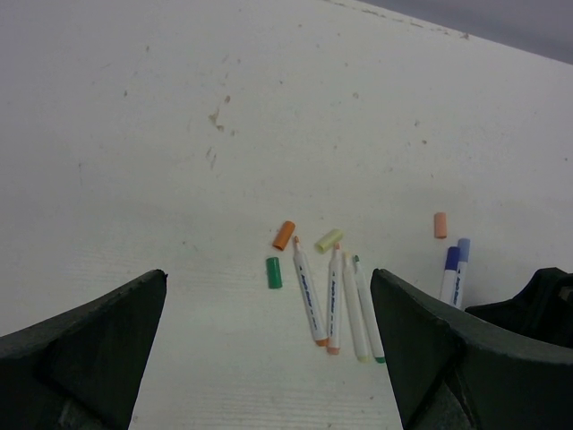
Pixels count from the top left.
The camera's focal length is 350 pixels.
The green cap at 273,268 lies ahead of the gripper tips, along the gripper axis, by 11.5 cm.
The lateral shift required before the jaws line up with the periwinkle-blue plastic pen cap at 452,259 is 19.8 cm right.
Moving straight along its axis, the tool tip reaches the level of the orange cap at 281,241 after 13.9 cm.
